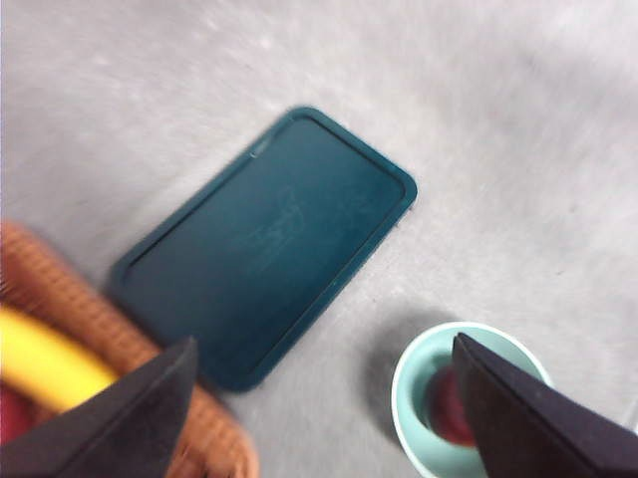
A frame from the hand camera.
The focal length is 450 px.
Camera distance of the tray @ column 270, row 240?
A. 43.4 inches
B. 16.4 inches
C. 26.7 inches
B
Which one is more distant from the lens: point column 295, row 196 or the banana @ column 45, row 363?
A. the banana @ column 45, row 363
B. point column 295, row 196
B
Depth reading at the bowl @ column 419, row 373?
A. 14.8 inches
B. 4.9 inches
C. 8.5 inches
A
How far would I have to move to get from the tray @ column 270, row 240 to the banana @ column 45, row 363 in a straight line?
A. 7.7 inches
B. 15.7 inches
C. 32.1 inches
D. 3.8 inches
A
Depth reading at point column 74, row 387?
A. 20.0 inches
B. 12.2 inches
B
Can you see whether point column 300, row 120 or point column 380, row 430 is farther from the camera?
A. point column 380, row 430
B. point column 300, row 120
B
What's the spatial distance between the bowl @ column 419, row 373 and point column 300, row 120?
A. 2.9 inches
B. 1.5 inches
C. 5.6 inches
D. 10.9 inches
D
